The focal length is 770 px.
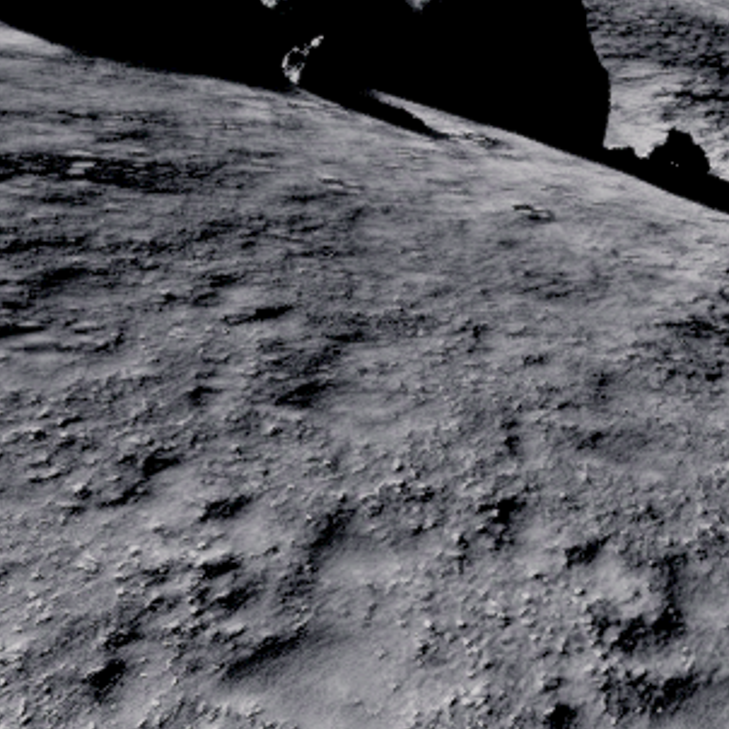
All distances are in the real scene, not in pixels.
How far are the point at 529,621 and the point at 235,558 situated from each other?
3147 mm

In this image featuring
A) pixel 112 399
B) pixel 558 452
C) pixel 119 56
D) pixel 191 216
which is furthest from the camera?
pixel 119 56

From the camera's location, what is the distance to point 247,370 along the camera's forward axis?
10.6 m

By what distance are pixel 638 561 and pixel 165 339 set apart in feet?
22.3

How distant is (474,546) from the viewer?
856 cm

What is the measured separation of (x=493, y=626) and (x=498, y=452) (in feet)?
9.46

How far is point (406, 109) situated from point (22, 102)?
1097 centimetres

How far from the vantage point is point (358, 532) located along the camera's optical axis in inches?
333

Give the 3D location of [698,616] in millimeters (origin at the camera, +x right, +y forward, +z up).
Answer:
(3810, 8181, -2876)

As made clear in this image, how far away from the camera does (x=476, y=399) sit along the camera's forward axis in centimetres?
1096

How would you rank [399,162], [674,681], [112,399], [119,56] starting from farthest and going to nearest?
[119,56], [399,162], [112,399], [674,681]

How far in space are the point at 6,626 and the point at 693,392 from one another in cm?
1027

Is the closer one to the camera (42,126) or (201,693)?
(201,693)

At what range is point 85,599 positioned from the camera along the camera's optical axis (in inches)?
284

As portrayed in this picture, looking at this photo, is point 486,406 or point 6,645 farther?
point 486,406

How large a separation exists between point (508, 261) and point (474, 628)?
8.82m

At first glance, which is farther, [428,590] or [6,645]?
[428,590]

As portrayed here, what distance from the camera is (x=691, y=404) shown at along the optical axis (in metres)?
11.9

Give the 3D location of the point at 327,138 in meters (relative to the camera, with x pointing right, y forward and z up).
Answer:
(-0.74, 18.29, 4.91)

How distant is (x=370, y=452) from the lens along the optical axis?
379 inches

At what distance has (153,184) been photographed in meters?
14.5

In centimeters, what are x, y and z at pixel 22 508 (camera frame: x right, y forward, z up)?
(-341, 802, -150)

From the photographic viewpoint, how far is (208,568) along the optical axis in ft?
25.4
